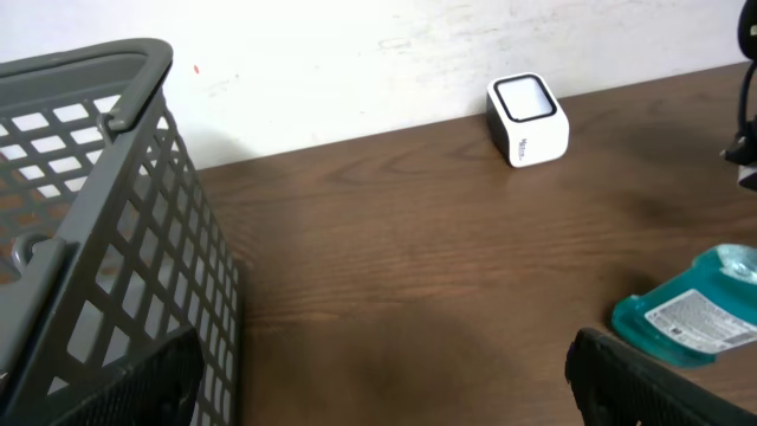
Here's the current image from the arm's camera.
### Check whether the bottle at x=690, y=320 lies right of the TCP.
yes

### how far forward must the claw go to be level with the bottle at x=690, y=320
166 millimetres ahead.

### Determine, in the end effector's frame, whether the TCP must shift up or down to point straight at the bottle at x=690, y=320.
It's down in the gripper's frame.

